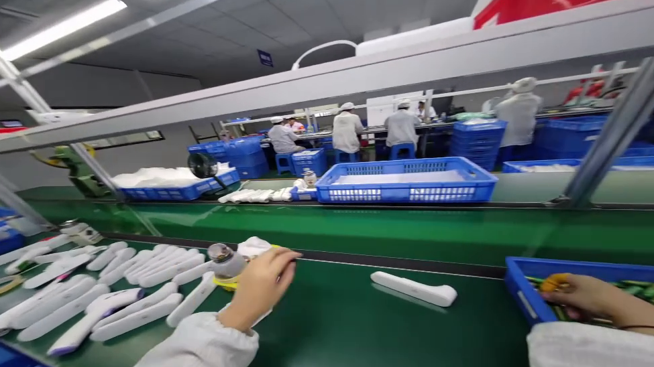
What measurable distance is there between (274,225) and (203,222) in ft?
0.853

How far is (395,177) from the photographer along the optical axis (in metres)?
0.716

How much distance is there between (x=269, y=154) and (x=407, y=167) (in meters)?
1.021

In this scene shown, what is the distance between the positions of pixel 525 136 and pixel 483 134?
14.5 cm

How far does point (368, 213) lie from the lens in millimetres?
574

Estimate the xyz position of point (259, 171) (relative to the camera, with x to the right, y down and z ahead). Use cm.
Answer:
(-44.9, -10.1, 139.6)

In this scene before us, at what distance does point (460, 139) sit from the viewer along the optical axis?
107.4 cm

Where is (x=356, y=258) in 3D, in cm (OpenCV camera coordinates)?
(6.9, 23.6, 47.0)

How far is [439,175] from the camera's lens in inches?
26.50

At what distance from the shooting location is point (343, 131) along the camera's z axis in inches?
53.70

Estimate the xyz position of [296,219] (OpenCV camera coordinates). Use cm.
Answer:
(-9.2, 14.5, 61.3)

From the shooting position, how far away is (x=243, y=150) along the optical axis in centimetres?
133.7

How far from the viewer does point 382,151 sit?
60.53 inches

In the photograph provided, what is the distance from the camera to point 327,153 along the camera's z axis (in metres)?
1.460

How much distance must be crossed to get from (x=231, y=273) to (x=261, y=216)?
31.8 centimetres

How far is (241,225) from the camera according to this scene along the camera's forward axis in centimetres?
64.9
